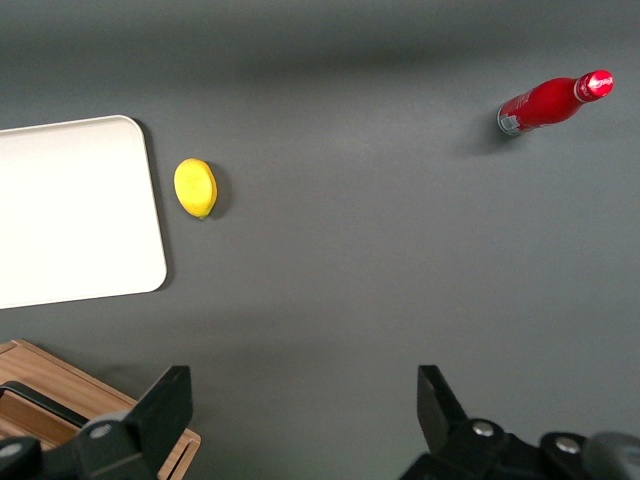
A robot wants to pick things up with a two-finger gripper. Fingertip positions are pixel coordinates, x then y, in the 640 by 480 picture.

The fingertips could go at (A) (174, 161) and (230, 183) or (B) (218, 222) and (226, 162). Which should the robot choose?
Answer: A

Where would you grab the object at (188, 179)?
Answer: [[197, 218], [205, 158]]

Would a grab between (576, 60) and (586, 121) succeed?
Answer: Yes

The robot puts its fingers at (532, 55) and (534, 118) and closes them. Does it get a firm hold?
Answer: No

